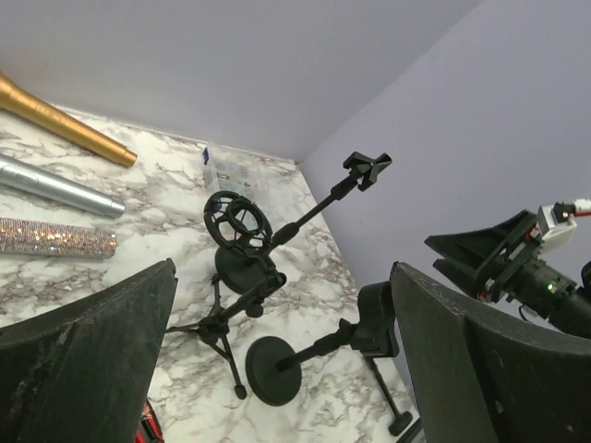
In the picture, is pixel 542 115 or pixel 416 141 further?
pixel 416 141

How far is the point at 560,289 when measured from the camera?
40.9cm

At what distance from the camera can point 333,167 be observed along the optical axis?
1.015 metres

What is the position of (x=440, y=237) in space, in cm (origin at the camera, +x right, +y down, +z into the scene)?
(18.1, 1.5, 46.0)

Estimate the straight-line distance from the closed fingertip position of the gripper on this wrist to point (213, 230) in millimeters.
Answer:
277

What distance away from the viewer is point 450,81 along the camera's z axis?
82.0 cm

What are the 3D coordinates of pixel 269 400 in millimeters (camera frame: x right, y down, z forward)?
(-44, 266, 549)

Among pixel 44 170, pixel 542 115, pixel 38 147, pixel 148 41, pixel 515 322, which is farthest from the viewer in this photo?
pixel 542 115

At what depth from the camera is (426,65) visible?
85.3 cm

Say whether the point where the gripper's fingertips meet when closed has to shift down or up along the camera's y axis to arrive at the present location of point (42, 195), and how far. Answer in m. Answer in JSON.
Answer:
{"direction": "up", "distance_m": 0.060}

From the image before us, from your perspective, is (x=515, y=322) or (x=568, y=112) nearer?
(x=515, y=322)

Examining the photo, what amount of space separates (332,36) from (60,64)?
0.466m

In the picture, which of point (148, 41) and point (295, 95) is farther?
point (295, 95)

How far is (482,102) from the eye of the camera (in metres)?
0.777

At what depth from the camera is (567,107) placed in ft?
2.232

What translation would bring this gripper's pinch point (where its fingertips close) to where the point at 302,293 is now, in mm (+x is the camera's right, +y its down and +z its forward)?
(16, 121, 606)

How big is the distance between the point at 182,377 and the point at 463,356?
47.6 cm

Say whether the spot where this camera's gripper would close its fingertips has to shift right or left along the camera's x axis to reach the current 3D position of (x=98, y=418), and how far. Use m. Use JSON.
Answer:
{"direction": "left", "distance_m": 0.046}

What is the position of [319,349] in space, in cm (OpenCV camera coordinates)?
(3.2, 17.9, 52.3)

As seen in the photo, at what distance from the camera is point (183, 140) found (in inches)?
29.49

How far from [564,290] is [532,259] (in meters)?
0.047

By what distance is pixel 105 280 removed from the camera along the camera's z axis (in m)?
0.481

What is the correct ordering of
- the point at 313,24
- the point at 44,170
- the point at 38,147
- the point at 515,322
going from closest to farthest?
the point at 515,322 → the point at 44,170 → the point at 38,147 → the point at 313,24

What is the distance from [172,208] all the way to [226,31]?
1.010 feet

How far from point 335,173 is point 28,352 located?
973 mm

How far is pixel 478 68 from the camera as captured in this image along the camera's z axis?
0.781 metres

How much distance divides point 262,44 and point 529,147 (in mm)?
560
